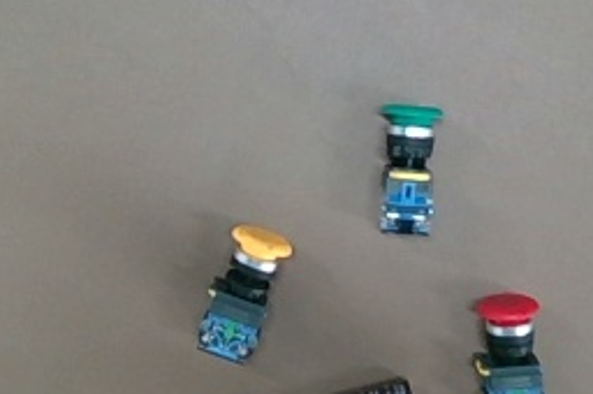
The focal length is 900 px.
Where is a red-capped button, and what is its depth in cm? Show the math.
Pixel: (501, 309)
Opposite edges: (476, 309), (538, 309)
Apparent span = 538 - 476 = 62 px
Physical span ≈ 3.8 cm
Depth = focal length · physical span / apparent span = 900 · 3.8 / 62 = 55.2 cm
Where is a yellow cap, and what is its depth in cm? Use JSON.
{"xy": [260, 244], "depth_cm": 54.9}
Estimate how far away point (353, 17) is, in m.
0.57
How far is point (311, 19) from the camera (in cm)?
57.1
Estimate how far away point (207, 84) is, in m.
0.57
